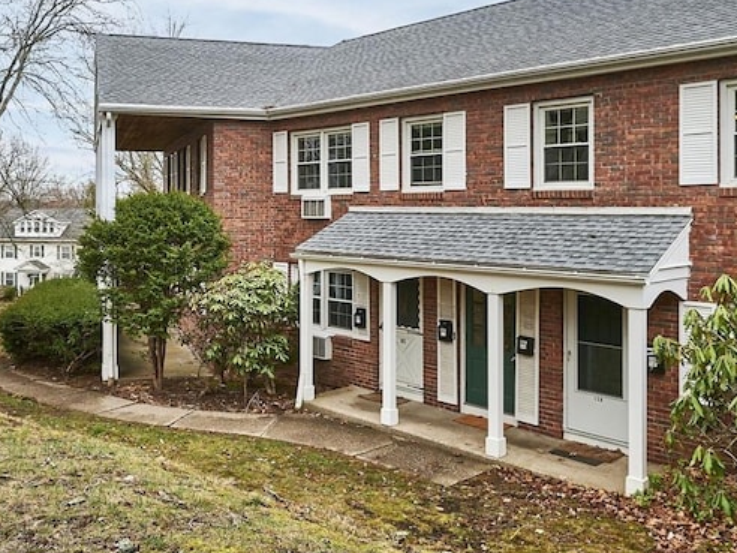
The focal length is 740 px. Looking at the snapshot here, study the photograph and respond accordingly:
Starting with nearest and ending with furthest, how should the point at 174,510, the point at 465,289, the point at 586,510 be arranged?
the point at 174,510 < the point at 586,510 < the point at 465,289

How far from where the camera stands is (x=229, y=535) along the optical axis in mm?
5436

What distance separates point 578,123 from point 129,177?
25980mm

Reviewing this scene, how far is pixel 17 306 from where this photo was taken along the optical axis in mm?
14727

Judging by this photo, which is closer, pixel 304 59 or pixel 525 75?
pixel 525 75

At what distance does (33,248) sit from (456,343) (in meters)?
57.6

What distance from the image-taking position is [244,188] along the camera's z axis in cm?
1414

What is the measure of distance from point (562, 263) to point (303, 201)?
20.5ft

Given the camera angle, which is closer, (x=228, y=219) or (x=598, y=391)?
(x=598, y=391)

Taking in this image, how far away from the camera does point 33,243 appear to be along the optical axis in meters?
60.6

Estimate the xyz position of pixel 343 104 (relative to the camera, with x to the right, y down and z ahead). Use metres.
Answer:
(-0.42, -2.90, 12.44)

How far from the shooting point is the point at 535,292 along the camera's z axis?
393 inches

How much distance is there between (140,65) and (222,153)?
2983 mm

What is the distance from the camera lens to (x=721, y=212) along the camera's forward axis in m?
8.26

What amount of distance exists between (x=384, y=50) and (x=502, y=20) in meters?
2.72

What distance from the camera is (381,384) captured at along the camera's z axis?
39.9 ft

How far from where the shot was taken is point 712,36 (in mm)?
8347

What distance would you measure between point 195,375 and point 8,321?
4034mm

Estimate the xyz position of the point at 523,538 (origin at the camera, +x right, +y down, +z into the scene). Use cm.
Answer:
(137, 233, 662)

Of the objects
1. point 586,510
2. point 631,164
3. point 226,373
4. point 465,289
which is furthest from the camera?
point 226,373

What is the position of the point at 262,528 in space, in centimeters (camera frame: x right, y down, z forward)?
(-82, 196, 574)

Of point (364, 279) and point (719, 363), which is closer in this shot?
point (719, 363)

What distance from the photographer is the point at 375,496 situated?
7.59m
